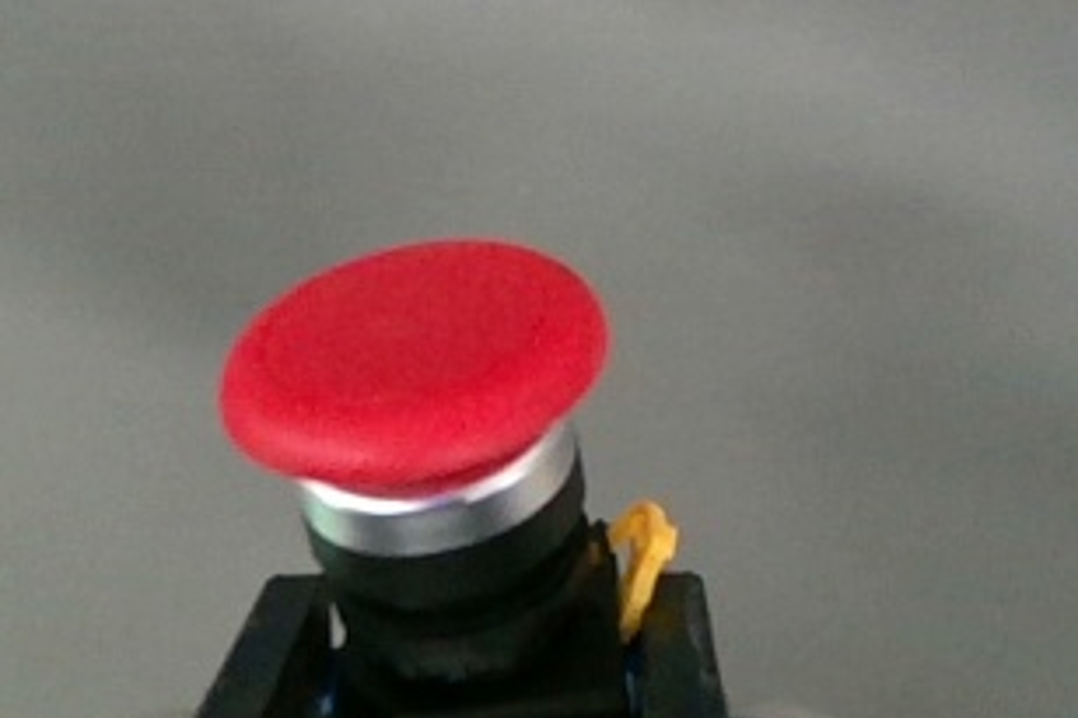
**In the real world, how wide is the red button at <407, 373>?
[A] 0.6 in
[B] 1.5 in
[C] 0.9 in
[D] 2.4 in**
[B] 1.5 in

